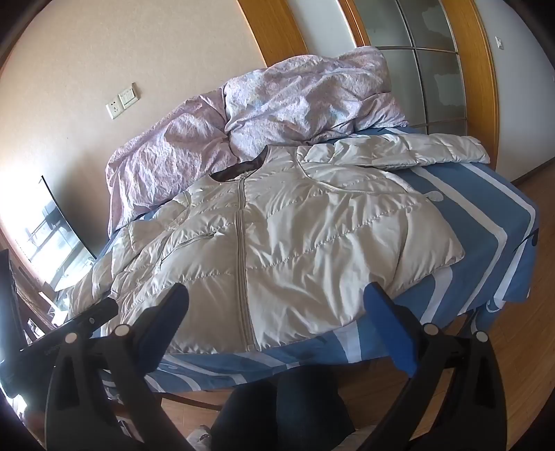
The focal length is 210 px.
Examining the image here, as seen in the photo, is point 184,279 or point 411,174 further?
point 411,174

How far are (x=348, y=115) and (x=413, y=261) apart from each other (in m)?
0.544

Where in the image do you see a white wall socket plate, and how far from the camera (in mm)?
[123,100], 593 mm

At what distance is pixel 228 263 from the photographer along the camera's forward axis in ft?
0.899

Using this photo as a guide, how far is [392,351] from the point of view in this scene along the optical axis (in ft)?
0.230

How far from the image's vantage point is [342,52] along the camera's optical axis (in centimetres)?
57.2

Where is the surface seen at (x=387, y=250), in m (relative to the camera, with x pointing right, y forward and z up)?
(0.121, 0.209, -0.027)

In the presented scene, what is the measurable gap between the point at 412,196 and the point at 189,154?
60.7 cm

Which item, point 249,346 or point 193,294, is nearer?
point 249,346

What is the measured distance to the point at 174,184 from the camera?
626 mm

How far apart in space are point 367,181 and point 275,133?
1.184ft

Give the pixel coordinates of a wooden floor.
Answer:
[520, 312]

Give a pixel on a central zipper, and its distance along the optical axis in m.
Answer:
(243, 249), 0.296 m

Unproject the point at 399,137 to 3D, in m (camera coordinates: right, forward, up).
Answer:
(0.311, 0.443, 0.224)

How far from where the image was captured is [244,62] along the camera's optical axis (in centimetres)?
59.3

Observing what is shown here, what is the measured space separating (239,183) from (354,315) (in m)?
0.440

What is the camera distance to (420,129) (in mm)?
1011

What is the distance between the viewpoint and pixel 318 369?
0.349m

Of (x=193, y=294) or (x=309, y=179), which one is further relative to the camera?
(x=309, y=179)

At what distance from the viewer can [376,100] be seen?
550 millimetres
